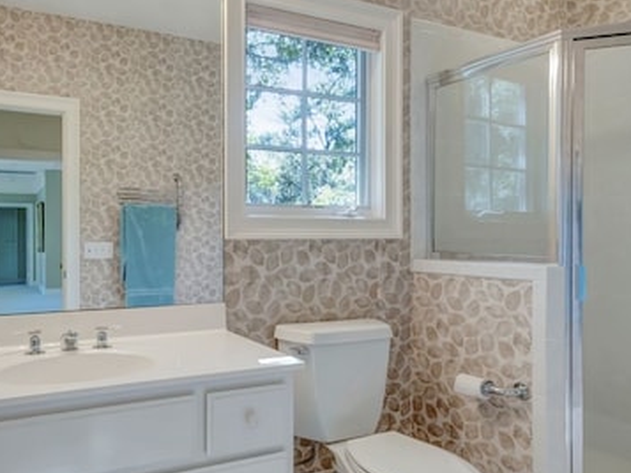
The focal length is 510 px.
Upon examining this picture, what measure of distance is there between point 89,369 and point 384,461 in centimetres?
96

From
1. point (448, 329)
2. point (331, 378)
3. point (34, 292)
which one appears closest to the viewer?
point (34, 292)

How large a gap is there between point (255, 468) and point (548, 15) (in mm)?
2709

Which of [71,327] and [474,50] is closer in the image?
[71,327]

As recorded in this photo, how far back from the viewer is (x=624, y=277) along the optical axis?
2.39m

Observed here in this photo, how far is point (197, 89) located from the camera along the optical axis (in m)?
1.76

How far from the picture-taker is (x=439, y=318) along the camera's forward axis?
7.44 feet

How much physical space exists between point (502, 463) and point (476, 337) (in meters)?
0.45

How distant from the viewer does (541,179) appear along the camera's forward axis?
218cm

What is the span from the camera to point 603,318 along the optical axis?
91.4 inches

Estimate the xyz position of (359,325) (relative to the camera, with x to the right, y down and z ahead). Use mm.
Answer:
(147, 334, 1995)

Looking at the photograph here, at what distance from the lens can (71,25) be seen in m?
1.51

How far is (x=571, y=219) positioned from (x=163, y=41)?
63.6 inches

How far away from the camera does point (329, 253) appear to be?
6.97 ft

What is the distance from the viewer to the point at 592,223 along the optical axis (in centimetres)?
225

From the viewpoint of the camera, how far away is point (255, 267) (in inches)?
75.6

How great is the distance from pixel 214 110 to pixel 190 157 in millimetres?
201

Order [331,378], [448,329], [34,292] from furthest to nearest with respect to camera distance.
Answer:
[448,329] → [331,378] → [34,292]

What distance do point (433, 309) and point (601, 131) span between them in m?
0.97

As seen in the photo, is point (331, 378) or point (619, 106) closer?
point (331, 378)

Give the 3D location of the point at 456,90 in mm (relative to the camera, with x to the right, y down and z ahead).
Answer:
(593, -644, 2370)

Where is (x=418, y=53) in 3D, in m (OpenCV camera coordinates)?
(0.43, -0.82, 2.36)
